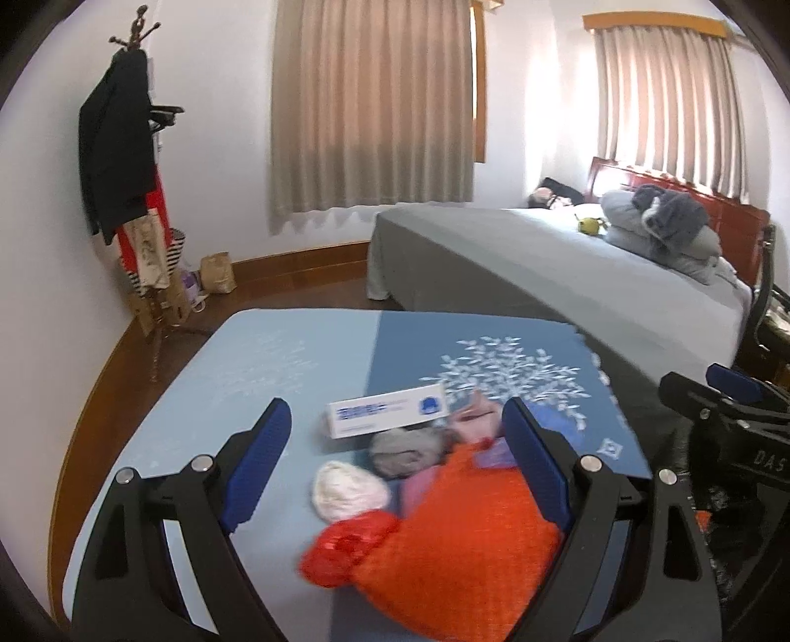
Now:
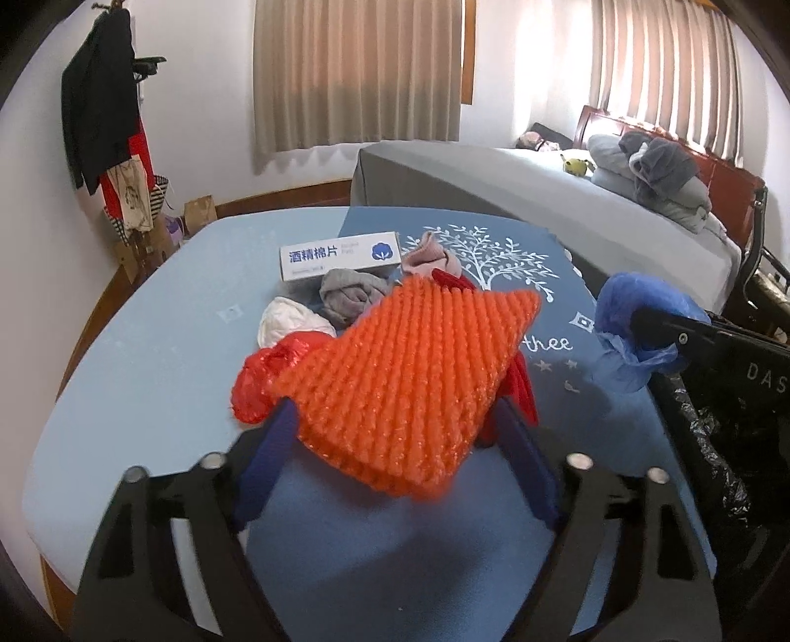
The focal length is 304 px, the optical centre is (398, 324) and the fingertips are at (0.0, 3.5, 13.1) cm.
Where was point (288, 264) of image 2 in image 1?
[336, 421]
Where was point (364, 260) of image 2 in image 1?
[413, 416]
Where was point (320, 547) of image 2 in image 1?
out of view
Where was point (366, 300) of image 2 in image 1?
[418, 460]
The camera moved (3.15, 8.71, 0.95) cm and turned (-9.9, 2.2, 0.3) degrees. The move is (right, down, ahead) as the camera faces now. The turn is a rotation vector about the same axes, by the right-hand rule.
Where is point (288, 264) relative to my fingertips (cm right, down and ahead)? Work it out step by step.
Match in image 1: (336, 421)
Lens distortion: too large to triangulate
Depth by eye ~ 23.3 cm
Right of the camera ~ -8.9 cm
Down from the camera ~ -4.9 cm
From the fingertips = (right, down, depth) - fingertips = (-8.9, -4.9, 23.3) - (0.0, 3.5, 13.1) = (-8.9, -8.4, 10.2) cm
Between the fingers? no
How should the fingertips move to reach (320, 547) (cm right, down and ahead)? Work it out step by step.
Match in image 1: out of view, so can't triangulate
Depth by eye ~ 11.8 cm
Right of the camera ~ -3.9 cm
Down from the camera ~ 11.2 cm
From the fingertips = (right, down, depth) - fingertips = (-3.9, 11.2, 11.8) - (0.0, 3.5, 13.1) = (-3.9, 7.7, -1.3) cm
Between the fingers? no
